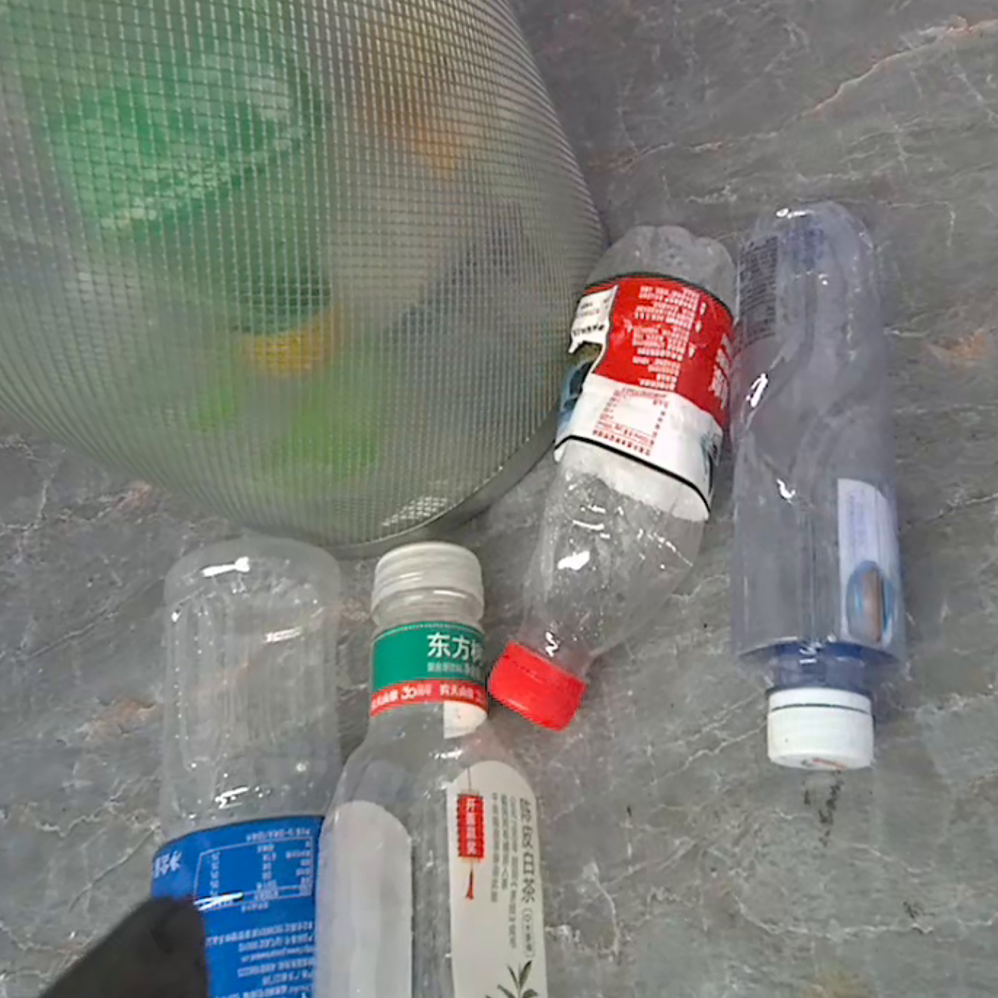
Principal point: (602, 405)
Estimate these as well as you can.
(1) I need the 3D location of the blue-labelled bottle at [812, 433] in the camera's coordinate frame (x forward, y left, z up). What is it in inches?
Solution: 12.7, -2.4, -0.5
